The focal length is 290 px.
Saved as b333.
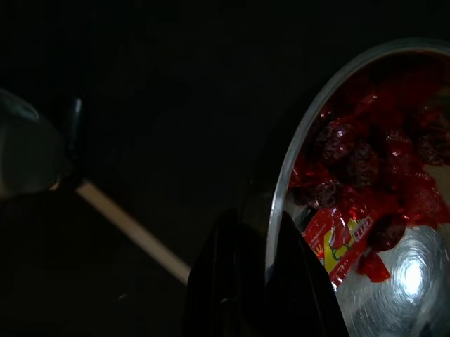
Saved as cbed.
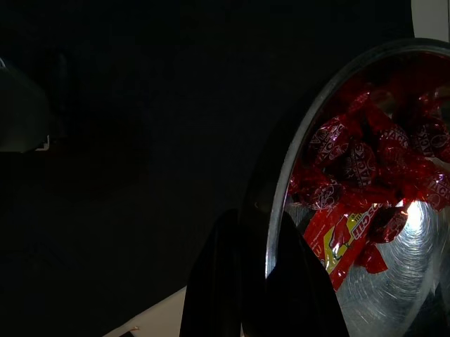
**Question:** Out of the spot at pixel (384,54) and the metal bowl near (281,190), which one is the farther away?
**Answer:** spot at pixel (384,54)

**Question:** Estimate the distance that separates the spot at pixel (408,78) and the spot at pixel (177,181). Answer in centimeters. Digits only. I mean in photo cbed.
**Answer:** 52.0

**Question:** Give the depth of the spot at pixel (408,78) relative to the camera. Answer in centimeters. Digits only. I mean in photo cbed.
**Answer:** 13.9

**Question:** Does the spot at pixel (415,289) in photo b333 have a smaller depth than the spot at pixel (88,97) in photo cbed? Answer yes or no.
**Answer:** yes

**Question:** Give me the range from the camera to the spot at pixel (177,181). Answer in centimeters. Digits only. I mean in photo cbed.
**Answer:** 61.6

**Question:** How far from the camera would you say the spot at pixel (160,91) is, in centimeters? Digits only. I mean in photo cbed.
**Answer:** 56.5

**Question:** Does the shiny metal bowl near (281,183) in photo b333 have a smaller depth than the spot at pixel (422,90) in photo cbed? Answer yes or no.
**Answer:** yes

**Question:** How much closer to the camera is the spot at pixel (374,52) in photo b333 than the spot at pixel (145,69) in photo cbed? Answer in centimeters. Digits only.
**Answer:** 44.5

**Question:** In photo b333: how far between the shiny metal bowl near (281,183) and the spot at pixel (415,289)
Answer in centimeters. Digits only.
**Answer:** 15.4

